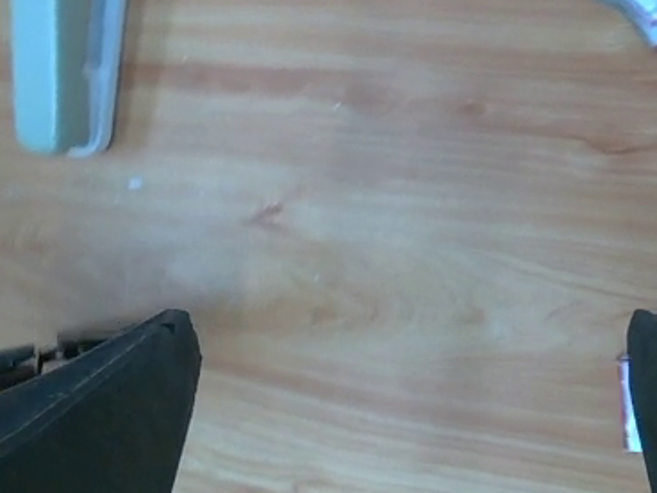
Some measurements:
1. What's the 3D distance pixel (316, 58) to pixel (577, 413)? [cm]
~19.5 centimeters
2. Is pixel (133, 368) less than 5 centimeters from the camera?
Nope
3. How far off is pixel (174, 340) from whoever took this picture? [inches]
Maybe 5.3 inches.
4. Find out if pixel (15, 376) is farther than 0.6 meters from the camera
Nope
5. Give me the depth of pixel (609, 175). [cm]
Its depth is about 30.4 centimeters.
